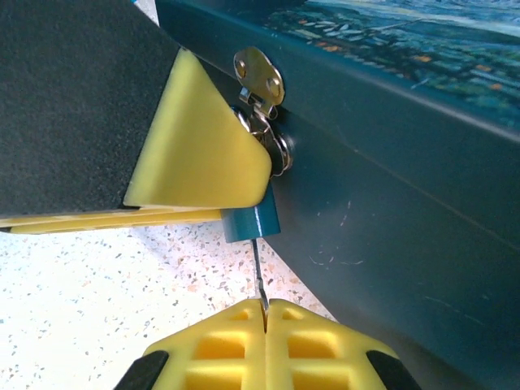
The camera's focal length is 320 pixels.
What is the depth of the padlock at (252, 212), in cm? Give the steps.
Actual size ≈ 1.6 cm
Edge pixels: (222, 218), (275, 208)
Apparent size = √((275 − 222)² + (218 − 208)²) = 54 px
Distance = focal length × actual size ÷ apparent size = 320 × 1.6 ÷ 54 = 9.5 cm
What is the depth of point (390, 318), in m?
0.092
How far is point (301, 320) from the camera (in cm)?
7.6
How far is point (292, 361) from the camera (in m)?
0.061
